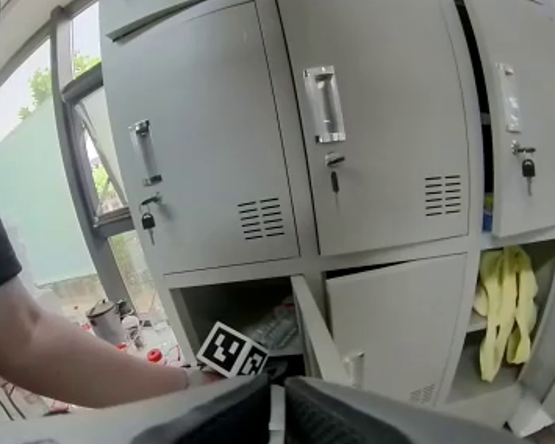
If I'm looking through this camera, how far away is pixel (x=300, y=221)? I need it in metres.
0.372 metres.
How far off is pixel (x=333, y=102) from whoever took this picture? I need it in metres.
0.319 metres.
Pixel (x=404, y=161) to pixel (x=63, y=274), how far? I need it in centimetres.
210.5 centimetres.
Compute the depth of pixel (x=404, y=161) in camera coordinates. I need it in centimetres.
33.1 centimetres.
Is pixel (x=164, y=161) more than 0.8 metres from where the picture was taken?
No.
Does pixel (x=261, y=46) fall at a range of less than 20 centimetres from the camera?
No.
